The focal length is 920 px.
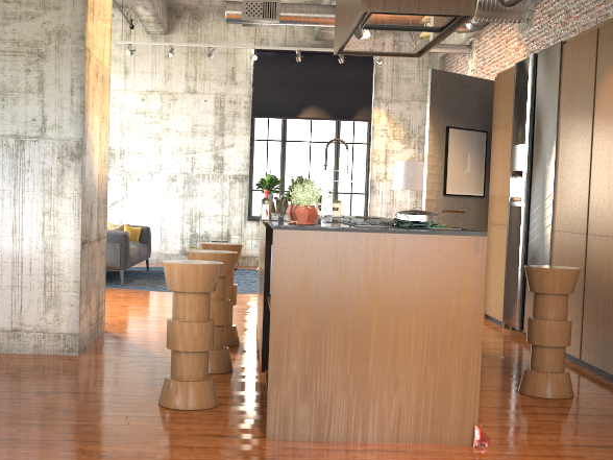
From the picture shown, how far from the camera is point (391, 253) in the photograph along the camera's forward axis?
17.7 ft

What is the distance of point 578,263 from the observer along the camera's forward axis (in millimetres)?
8491

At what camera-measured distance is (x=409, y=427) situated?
5.44 metres

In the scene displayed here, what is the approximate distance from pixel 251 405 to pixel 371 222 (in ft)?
4.87

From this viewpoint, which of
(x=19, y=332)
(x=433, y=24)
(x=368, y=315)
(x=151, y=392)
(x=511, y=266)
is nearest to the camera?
(x=368, y=315)

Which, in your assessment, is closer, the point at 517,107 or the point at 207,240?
the point at 517,107

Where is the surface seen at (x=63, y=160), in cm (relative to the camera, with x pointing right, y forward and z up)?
(-208, 782, 60)

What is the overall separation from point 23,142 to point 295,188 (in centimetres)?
301

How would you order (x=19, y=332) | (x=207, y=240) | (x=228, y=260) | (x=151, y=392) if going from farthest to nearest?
1. (x=207, y=240)
2. (x=19, y=332)
3. (x=228, y=260)
4. (x=151, y=392)

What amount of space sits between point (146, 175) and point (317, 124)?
12.1 ft

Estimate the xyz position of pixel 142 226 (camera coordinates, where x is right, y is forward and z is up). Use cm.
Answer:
(-297, 1658, 6)

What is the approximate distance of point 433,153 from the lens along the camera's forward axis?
1198 centimetres

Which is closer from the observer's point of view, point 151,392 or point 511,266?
point 151,392

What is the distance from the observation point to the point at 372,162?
19.2 meters

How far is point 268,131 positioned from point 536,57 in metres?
9.81

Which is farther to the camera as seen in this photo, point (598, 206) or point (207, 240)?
point (207, 240)

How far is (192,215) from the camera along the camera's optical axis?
19023mm

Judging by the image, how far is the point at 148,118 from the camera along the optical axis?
18.9m

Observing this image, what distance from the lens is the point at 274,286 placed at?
5.35m

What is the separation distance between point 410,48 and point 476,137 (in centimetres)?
604

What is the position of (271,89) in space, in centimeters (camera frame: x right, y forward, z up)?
(-72, 1903, 289)

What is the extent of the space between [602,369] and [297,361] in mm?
3543

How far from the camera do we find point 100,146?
28.8ft
